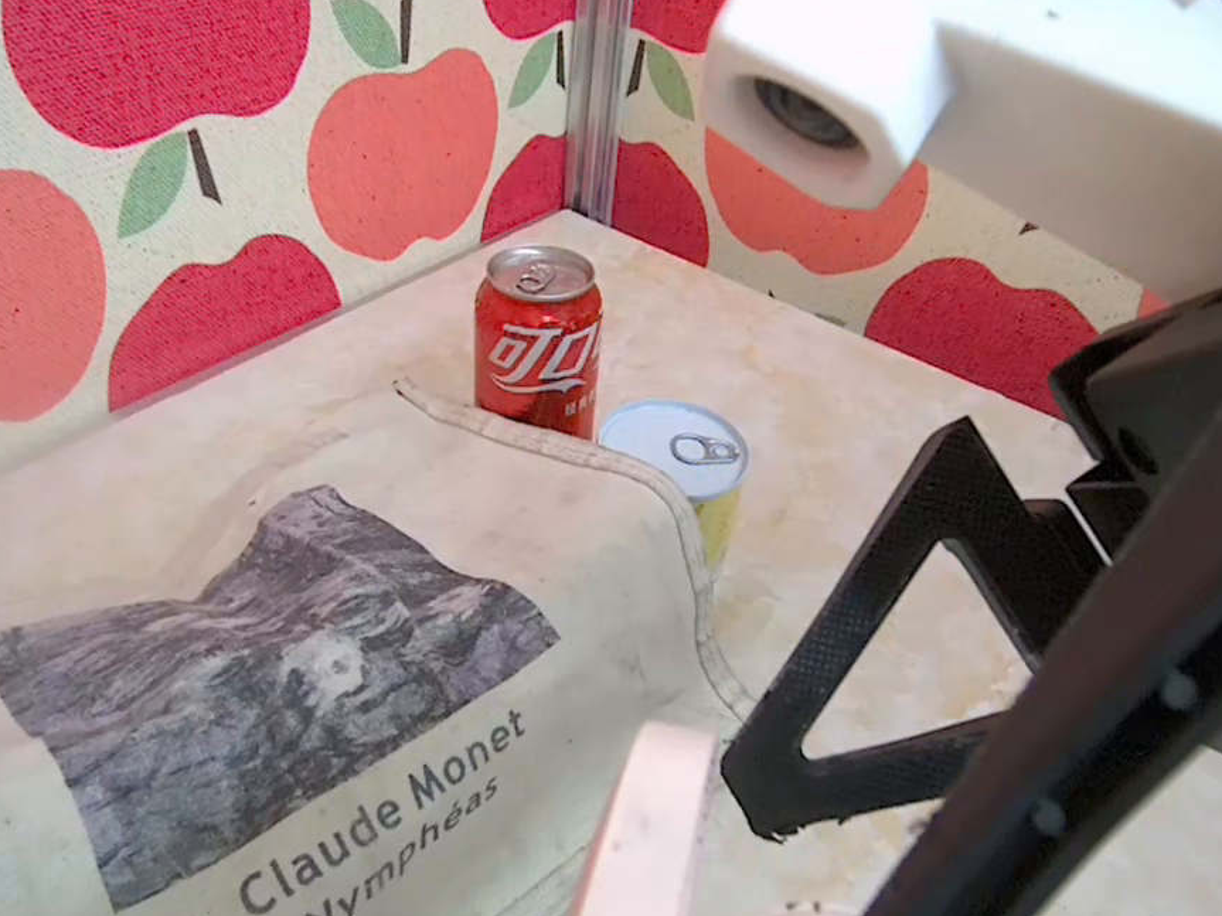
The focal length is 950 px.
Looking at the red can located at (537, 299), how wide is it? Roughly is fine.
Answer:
around 0.06 meters
